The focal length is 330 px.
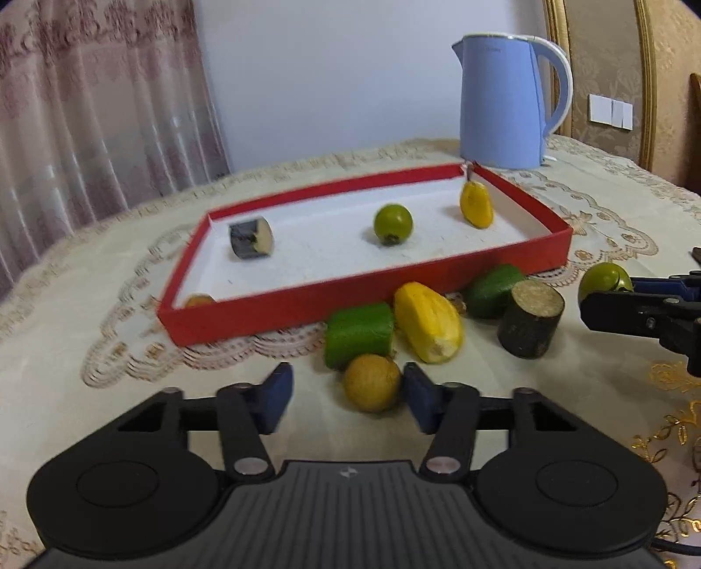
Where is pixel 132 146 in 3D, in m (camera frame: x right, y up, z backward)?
(-0.691, 0.462, -0.809)

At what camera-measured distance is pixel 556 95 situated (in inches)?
27.44

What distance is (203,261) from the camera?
299 millimetres

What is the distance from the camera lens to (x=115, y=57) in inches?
24.29

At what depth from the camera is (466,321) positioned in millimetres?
202

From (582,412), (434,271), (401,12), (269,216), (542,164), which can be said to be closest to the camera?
(582,412)

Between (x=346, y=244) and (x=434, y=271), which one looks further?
(x=346, y=244)

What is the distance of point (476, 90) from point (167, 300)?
1.694ft

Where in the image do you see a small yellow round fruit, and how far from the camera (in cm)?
(373, 383), 14.9 cm

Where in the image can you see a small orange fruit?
[200, 300]

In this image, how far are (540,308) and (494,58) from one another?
0.44 meters

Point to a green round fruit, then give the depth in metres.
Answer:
(393, 224), 0.271 metres

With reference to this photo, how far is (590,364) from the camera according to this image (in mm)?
155

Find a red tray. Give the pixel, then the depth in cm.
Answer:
(281, 309), 20.2 cm

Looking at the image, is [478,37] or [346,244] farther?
[478,37]

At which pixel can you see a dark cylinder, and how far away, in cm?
(531, 318), 15.4 cm

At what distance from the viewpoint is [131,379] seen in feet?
0.63

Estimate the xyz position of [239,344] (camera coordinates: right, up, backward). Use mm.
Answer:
(-74, -36, -212)

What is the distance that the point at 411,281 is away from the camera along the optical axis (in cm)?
20.4

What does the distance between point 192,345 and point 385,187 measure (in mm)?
267

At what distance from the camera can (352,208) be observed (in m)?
0.36

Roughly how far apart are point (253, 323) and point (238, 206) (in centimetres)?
19.2

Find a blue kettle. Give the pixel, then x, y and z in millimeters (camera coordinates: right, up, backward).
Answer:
(504, 101), at (244, 297, -409)
